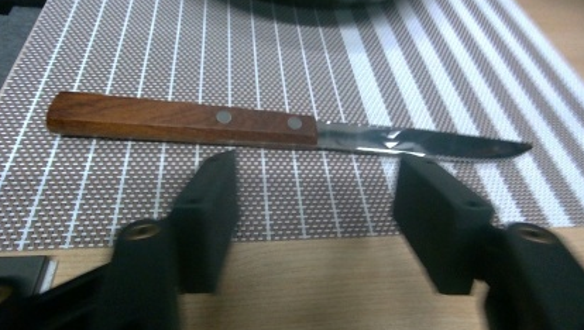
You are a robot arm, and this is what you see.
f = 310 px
the knife at (272, 129) / the striped mat at (442, 74) distance: 109 mm
deeper object, the spot at pixel (298, 75) vs the knife at (272, 129): the spot at pixel (298, 75)
the spot at pixel (361, 72) minus the spot at pixel (429, 171) depth: 76 mm
direct distance the spot at pixel (429, 171)–the spot at pixel (377, 192): 39 mm
the spot at pixel (274, 71)/the spot at pixel (301, 286) closer to camera: the spot at pixel (301, 286)
shallower of the spot at pixel (377, 192) and the striped mat at (442, 74): the spot at pixel (377, 192)
